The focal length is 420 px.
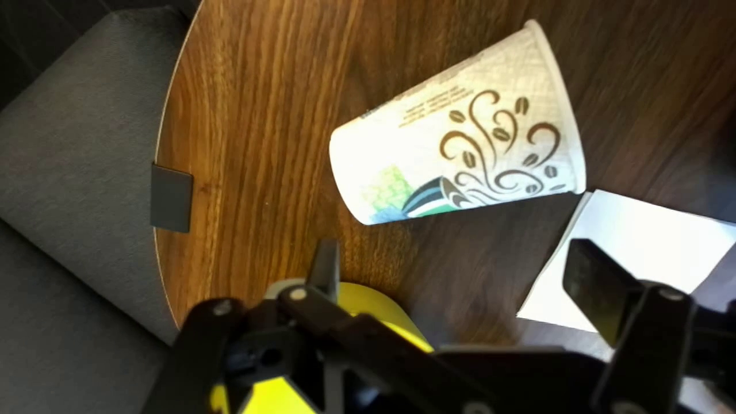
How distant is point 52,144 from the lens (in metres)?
1.052

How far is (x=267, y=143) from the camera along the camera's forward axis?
0.276 m

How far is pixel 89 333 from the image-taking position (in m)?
1.204

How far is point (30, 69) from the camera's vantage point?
1.392 meters

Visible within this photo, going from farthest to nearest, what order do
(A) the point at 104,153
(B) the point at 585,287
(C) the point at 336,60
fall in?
1. (A) the point at 104,153
2. (C) the point at 336,60
3. (B) the point at 585,287

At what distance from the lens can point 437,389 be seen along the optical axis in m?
0.073

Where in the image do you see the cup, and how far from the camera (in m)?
(460, 137), 0.191 m

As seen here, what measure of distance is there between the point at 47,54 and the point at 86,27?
185 mm

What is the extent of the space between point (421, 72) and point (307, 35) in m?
0.069

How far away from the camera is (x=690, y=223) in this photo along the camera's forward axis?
0.298 metres

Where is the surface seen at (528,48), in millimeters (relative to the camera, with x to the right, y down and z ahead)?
(67, -69, 182)

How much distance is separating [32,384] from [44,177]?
53.0cm

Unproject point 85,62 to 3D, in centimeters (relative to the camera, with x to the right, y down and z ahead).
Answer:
(-66.8, -34.2, 98.9)

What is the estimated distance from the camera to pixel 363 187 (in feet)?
0.701

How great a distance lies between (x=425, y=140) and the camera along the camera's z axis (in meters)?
0.196

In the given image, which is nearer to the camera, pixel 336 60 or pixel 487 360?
pixel 487 360

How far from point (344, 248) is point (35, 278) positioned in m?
1.252

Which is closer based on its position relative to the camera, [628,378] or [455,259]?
[628,378]
